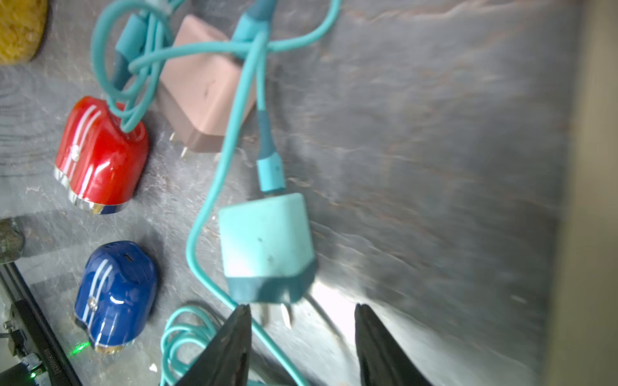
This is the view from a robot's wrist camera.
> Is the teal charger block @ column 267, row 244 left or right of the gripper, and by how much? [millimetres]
Estimate: 16 mm to the left.
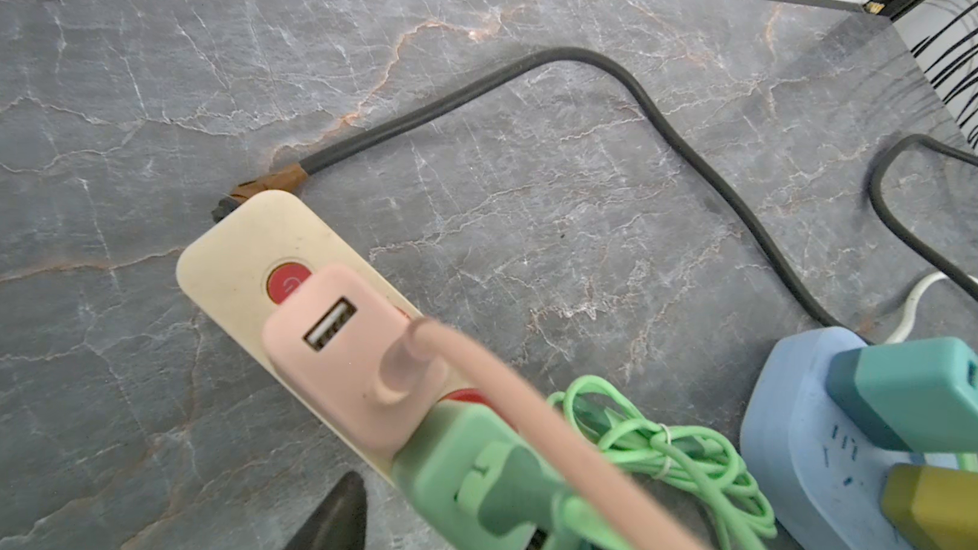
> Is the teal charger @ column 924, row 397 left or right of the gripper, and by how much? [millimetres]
Estimate: 181 mm to the right.
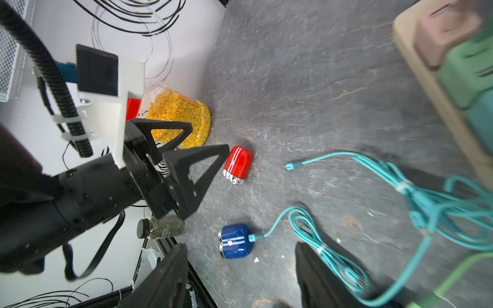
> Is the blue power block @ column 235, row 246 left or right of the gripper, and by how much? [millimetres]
Estimate: 12 mm to the left.
